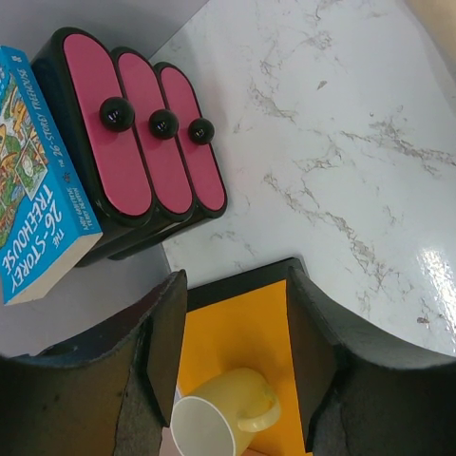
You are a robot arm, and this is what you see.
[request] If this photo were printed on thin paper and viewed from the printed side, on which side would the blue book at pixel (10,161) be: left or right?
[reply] left
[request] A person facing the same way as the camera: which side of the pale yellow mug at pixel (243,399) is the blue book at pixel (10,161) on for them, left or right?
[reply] left
